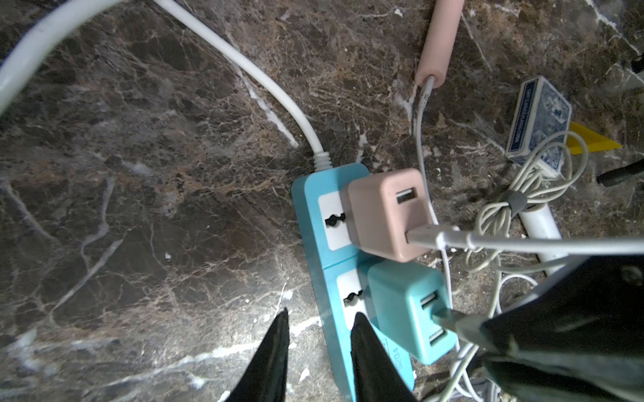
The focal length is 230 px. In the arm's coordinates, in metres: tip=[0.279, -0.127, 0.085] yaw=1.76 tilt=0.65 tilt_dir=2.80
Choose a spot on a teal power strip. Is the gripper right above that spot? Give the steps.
Teal power strip: pixel (334, 258)
Where the gripper would land: (280, 277)
Error right in the picture ≈ 0.028 m
Error up in the picture ≈ 0.016 m
Picture right, in the arm's axes = (cos(yaw), sin(yaw)) = (cos(1.76), sin(1.76)) = (-0.188, 0.982)
Picture up, in the arm's axes = (-sin(yaw), cos(yaw)) = (-0.982, -0.188)
Move = error right × picture right + error up × picture up = 0.028 × (-0.188, 0.982) + 0.016 × (-0.982, -0.188) = (-0.021, 0.024) m
New position = tip + move = (0.279, -0.127) + (-0.021, 0.024) = (0.258, -0.103) m
Length of the move = √((-0.021)² + 0.024²) = 0.032 m
Lined up (within 0.02 m)? 0.032 ≥ 0.02, so no
